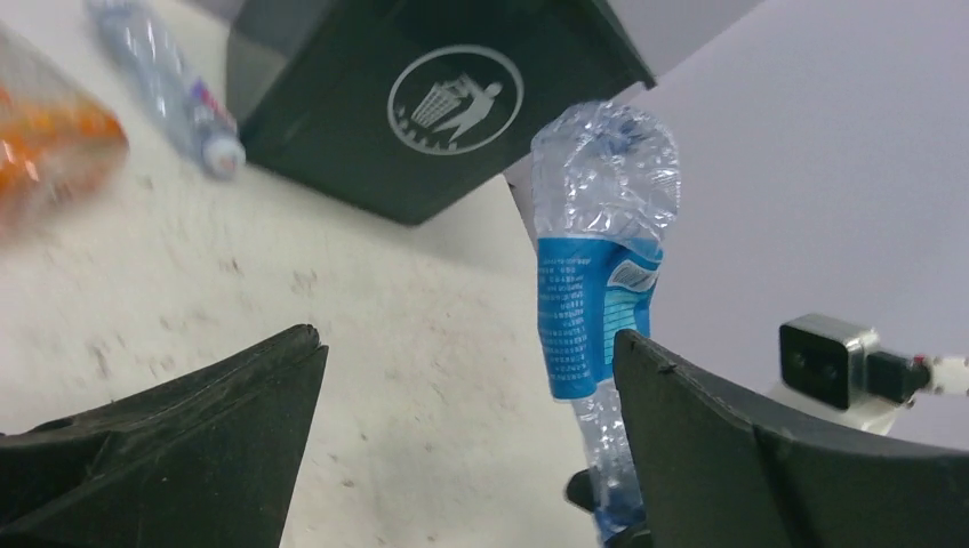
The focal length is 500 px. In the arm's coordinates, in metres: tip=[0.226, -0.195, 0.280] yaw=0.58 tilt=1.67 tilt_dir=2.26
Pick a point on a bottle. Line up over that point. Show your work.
Bottle: pixel (190, 114)
Where the gripper would land: below the image
Gap right in the image ≈ -0.120 m
Gap up in the image ≈ 0.327 m
Image right, in the arm's axes = (cos(yaw), sin(yaw)) = (cos(0.58), sin(0.58)) = (0.836, 0.548)
Image up, in the arm's axes = (-sin(yaw), cos(yaw)) = (-0.548, 0.836)
Move = gap right · image right + gap up · image up = -0.120 · (0.836, 0.548) + 0.327 · (-0.548, 0.836) = (-0.280, 0.208) m
Goal = tip + move = (0.226, -0.195) + (-0.280, 0.208) = (-0.054, 0.013) m
Distance to move = √((-0.280)² + 0.208²) = 0.349 m
Lined up already (within 0.02 m)? 0.349 ≥ 0.02, so no
